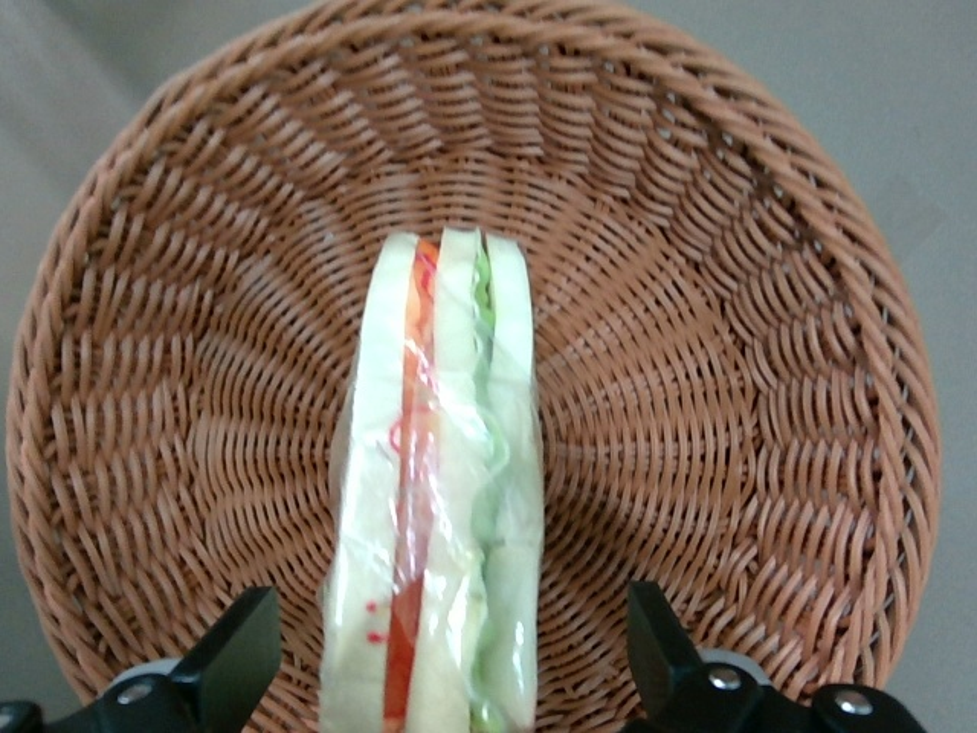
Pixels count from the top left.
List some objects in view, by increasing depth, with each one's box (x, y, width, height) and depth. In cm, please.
wrapped sandwich: [321, 229, 222, 504]; 12.6 cm
brown wicker basket: [8, 0, 931, 731]; 21.4 cm

